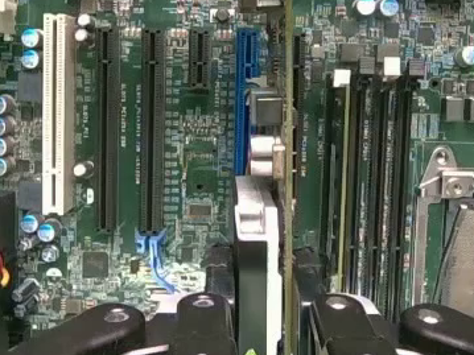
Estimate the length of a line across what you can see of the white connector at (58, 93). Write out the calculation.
True span ~ 8.5 cm
Edge pixels: (58, 13), (58, 214)
Span in pixels = 214 - 13 = 201 px
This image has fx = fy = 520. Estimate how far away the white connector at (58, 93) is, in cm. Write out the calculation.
Depth = focal length * true span / span in pixels = 520 * 8.5 / 201 = 22.0 cm
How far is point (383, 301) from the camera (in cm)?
23.3
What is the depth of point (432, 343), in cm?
9.3
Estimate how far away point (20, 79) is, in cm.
22.9
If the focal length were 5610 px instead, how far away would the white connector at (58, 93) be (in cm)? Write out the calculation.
Depth = focal length * true span / span in pixels = 5610 * 8.5 / 201 = 237.2 cm
